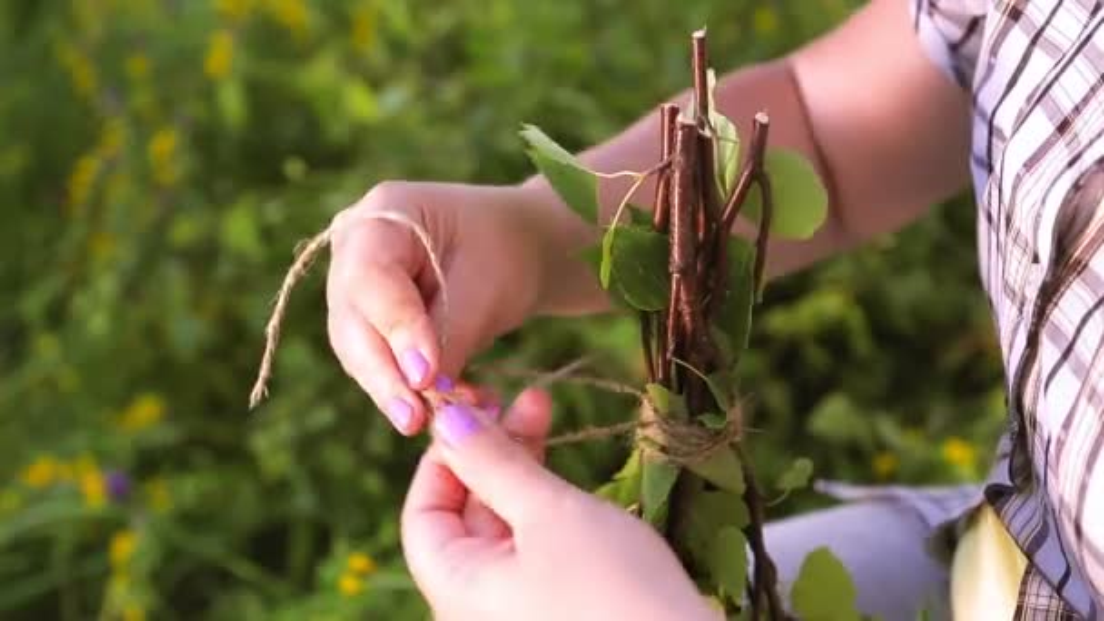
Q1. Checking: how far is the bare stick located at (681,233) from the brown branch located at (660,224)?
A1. 0.022 m

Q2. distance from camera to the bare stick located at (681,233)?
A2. 0.850 m

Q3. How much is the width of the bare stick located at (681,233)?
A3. 0.009 m

